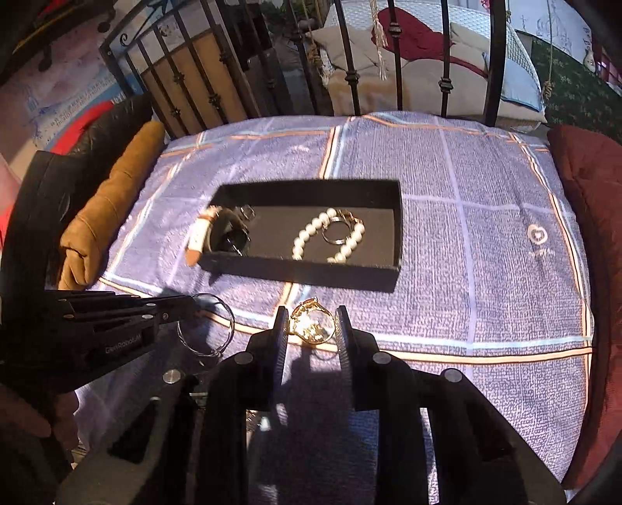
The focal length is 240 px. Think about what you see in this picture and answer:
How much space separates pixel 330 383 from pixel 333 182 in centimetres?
17.9

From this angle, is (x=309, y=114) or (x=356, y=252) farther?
(x=309, y=114)

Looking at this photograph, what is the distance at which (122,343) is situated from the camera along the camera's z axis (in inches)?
3.03

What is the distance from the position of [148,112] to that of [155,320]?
623 mm

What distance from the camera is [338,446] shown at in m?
0.13

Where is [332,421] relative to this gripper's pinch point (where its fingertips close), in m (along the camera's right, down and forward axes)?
(0.015, 0.086, 0.010)

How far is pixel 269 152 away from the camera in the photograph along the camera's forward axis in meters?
0.34

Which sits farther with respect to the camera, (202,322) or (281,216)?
(281,216)

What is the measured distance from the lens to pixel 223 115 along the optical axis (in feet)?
2.25

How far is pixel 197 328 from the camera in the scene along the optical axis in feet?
0.67

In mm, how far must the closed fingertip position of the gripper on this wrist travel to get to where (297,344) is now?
67

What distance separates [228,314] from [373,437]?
0.535ft

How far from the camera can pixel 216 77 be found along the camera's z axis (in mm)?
552

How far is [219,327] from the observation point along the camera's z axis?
20.2cm

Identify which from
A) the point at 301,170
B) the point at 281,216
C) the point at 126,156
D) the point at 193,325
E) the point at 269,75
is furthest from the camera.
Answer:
the point at 269,75

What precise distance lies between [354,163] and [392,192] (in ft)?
0.31

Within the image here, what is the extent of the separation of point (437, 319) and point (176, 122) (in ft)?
3.44

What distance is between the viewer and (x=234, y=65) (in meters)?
0.52

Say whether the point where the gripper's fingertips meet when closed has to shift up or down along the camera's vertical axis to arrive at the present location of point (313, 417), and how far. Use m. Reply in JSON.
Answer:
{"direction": "down", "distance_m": 0.086}

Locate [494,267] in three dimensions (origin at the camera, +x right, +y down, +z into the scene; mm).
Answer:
(173, 16, 175)

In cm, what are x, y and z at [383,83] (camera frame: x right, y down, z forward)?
(31.2, -71.0, 79.3)

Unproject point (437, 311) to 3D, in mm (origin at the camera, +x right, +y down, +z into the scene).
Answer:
(103, 49, 170)

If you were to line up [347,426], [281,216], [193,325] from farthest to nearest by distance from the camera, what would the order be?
[281,216] > [193,325] > [347,426]

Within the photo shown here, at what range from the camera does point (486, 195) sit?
0.22 metres

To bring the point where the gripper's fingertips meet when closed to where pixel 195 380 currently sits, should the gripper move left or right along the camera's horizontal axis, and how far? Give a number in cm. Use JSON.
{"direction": "left", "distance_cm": 4.3}

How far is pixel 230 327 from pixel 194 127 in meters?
0.88

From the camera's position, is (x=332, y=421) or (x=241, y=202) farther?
(x=241, y=202)
